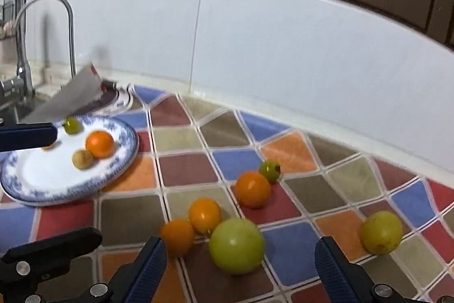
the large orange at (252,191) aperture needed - 39 millimeters.
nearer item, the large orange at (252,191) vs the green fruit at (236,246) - The green fruit.
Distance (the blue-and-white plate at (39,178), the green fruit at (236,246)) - 260 millimeters.
